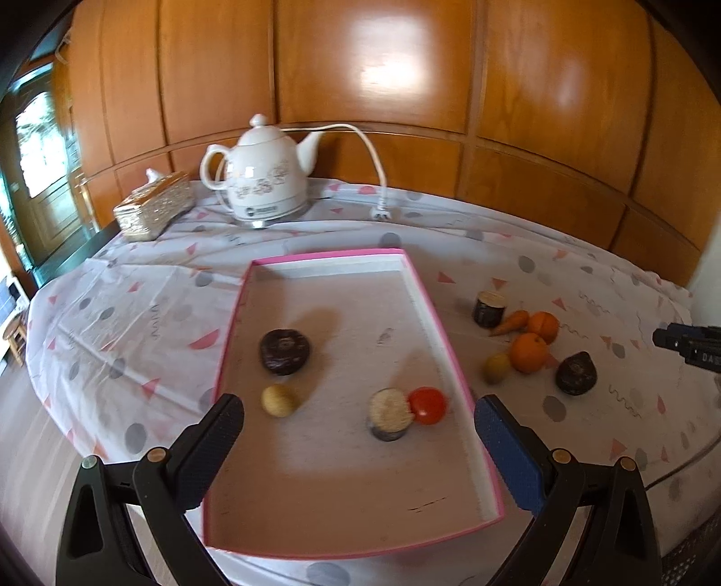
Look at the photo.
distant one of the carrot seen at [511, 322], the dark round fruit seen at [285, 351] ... The carrot
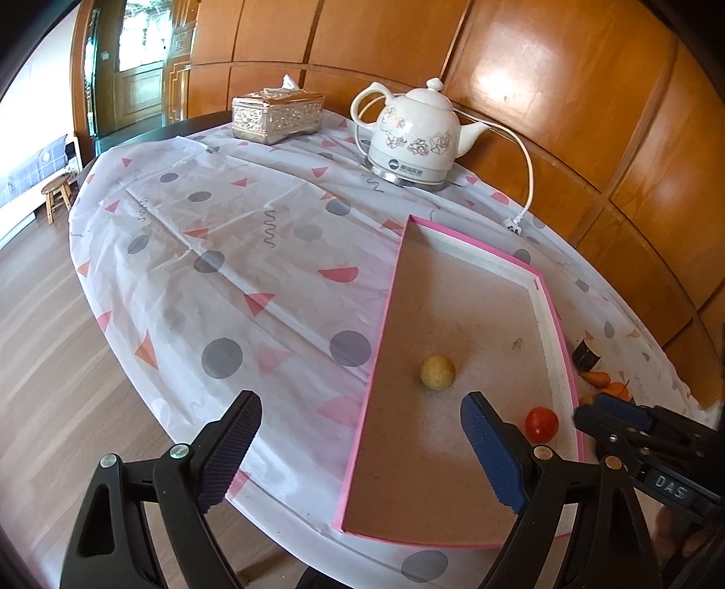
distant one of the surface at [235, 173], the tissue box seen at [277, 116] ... The tissue box seen at [277, 116]
